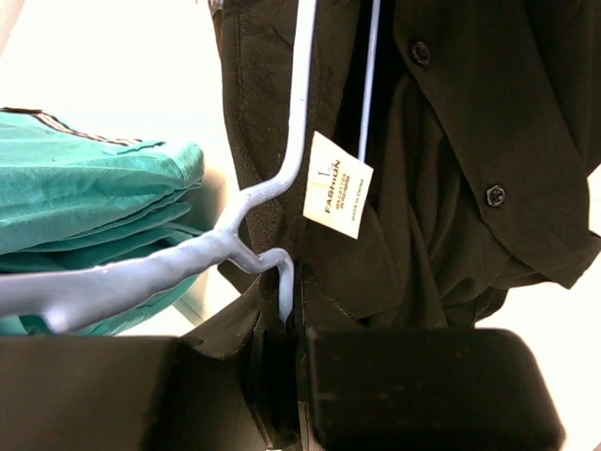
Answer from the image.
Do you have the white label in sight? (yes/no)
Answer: Yes.
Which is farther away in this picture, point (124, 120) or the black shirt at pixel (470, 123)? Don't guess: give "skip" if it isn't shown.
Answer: Point (124, 120).
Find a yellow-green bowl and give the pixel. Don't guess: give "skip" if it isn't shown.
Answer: skip
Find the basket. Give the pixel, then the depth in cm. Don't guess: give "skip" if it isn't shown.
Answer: skip
